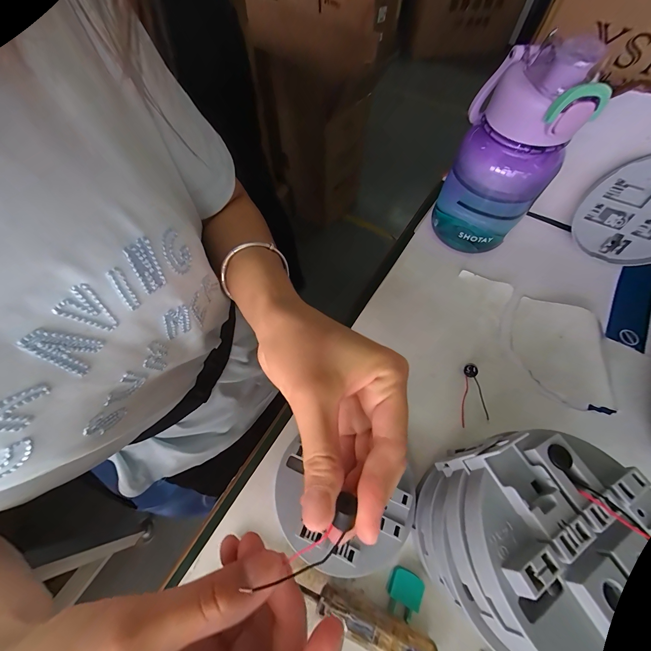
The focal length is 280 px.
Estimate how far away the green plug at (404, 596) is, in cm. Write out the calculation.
Edges: (405, 568), (405, 622)
Physical span ≈ 3.7 cm
Apparent span = 622 - 568 = 54 px
Depth = focal length × physical span / apparent span = 280 × 3.7 / 54 = 19.2 cm
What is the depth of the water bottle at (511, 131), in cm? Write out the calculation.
Edges: (591, 35), (445, 244)
Physical span ≈ 24.0 cm
Apparent span = √((591 - 445)² + (244 - 35)²) = 255 px
Depth = focal length × physical span / apparent span = 280 × 24.0 / 255 = 26.4 cm
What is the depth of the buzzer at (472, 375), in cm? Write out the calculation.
Edges: (473, 364), (486, 421)
Physical span ≈ 5.2 cm
Apparent span = √((486 - 473)² + (421 - 364)²) = 58 px
Depth = focal length × physical span / apparent span = 280 × 5.2 / 58 = 25.1 cm
